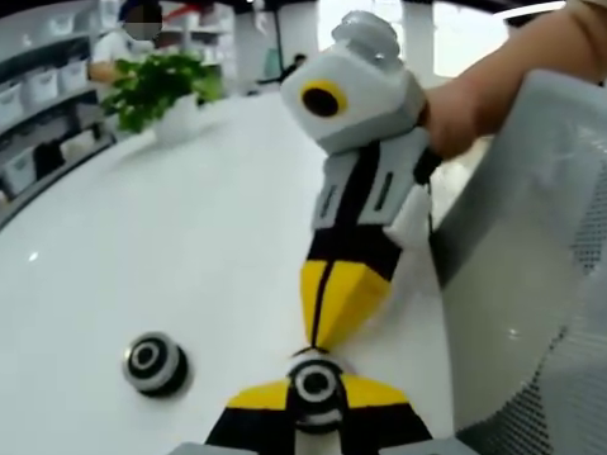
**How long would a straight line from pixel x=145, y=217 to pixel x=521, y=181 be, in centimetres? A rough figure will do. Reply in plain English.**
The direct distance between pixel x=145, y=217 and pixel x=521, y=181 works out to 42 centimetres.

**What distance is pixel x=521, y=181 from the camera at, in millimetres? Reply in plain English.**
Pixel x=521, y=181 lies at roughly 157 millimetres from the camera.

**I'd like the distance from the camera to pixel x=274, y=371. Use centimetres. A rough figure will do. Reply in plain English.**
The distance between the lens and pixel x=274, y=371 is 14 centimetres.

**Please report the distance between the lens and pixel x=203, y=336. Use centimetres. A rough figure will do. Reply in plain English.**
The z-distance from the camera to pixel x=203, y=336 is 16 centimetres.

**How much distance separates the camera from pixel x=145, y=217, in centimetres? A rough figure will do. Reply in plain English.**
Pixel x=145, y=217 lies at roughly 32 centimetres from the camera.

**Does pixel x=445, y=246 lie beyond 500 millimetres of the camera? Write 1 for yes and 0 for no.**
0

